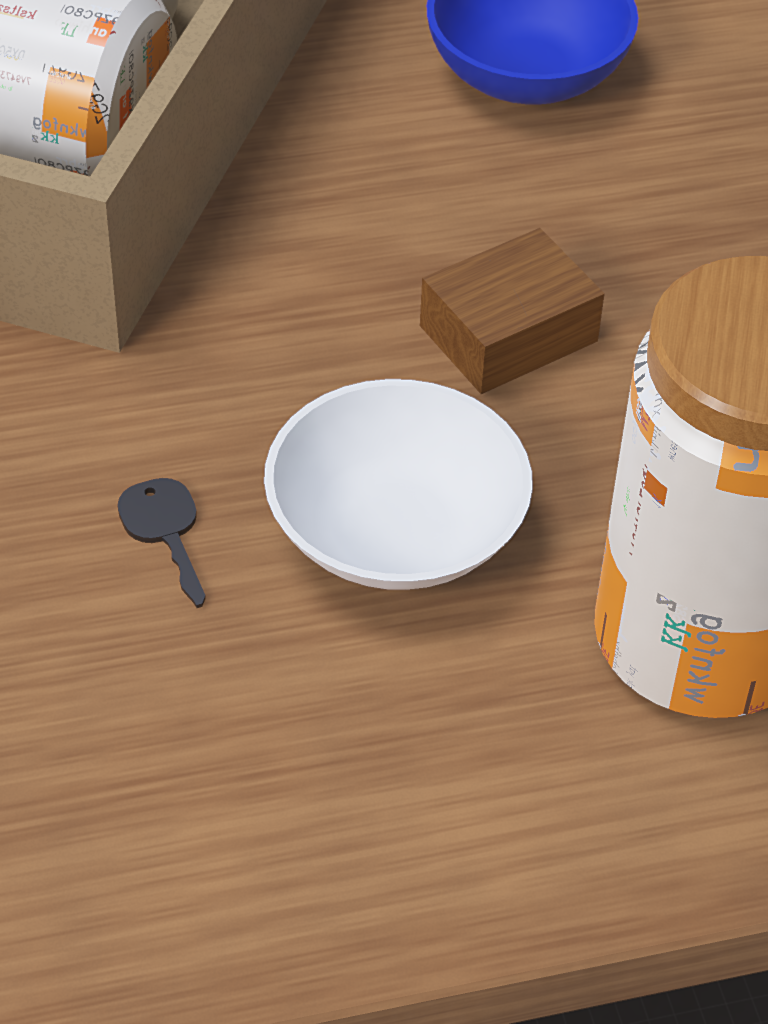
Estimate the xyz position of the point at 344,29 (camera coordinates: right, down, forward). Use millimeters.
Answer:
(-17, -209, 964)

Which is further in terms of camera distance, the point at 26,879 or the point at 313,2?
the point at 313,2

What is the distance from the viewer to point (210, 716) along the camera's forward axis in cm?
73.0

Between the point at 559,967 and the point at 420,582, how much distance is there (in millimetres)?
136

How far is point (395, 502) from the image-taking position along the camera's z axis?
0.786 m

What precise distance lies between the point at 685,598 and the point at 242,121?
0.325m

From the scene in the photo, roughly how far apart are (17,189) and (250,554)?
0.154 m

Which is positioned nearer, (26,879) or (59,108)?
(26,879)

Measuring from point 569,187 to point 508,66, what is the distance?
0.246 ft

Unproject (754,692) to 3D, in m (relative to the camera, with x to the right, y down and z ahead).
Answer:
(0.120, 0.058, 0.719)

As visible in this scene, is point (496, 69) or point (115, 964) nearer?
point (115, 964)

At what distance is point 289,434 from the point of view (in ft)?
2.539

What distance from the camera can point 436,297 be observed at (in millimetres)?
825

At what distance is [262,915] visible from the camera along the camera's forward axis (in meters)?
0.682

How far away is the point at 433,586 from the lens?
76.7 centimetres

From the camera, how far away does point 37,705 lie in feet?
2.397

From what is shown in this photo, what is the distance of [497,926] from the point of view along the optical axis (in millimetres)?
682

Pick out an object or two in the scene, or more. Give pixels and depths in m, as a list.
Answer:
- bowl [532, 44]: 0.954 m
